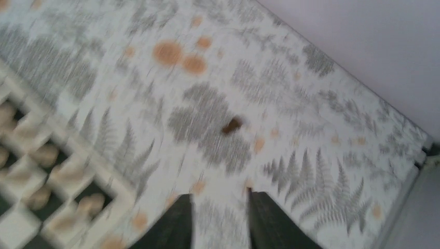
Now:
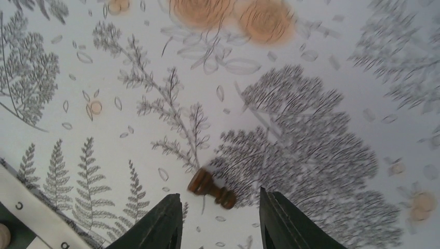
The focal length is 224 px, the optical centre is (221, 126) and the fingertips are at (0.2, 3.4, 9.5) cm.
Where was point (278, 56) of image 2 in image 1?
[200, 77]
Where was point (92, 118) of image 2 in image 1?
[110, 99]
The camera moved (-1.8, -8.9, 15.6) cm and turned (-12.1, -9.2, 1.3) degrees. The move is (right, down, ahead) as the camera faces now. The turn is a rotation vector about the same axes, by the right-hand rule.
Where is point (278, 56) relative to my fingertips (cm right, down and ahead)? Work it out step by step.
In image 1: (200, 77)
Lens distortion: small
With the camera's turn undone = (200, 77) rotated by (12.1, 9.2, -1.3) degrees = (234, 24)
Parallax in x = 234 - 278 = -44 px
Pixels from centre = 234 - 221 = 13 px
Depth = (focal length × move right - pixels from centre × move ahead) / parallax = (224 × (-1.8) - 13 × 15.6) / (-44) = (-403.2 - 202.8) / (-44) = -606 / (-44) = 13.8 cm
Right of the camera = (x - centre x) × depth / focal length = (278 - 221) × 13.8 / 224 = 3.5 cm
Down from the camera = (y - centre y) × depth / focal length = (56 - 126) × 13.8 / 224 = -4.3 cm
Offset = (right, down, depth) - fingertips = (3.5, -4.3, 13.8) - (0.2, 3.4, 9.5) = (3.3, -7.7, 4.3) cm
Would closing now pinch that exact spot? no
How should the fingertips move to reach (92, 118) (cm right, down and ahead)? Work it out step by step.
In image 1: (110, 99)
Lens distortion: small
With the camera's turn undone = (110, 99) rotated by (12.1, 9.2, -1.3) degrees = (147, 54)
Parallax in y = 54 - 118 = -64 px
Pixels from centre = 54 - 126 = -72 px
Depth = (focal length × move down - pixels from centre × move ahead) / parallax = (224 × (-8.9) - (-72) × 15.6) / (-64) = (-1993.6 - (-1123.2)) / (-64) = -870.4 / (-64) = 13.6 cm
Right of the camera = (x - centre x) × depth / focal length = (92 - 221) × 13.6 / 224 = -7.8 cm
Down from the camera = (y - centre y) × depth / focal length = (118 - 126) × 13.6 / 224 = -0.5 cm
Offset = (right, down, depth) - fingertips = (-7.8, -0.5, 13.6) - (0.2, 3.4, 9.5) = (-8.0, -3.9, 4.1) cm
Would closing now pinch that exact spot? no
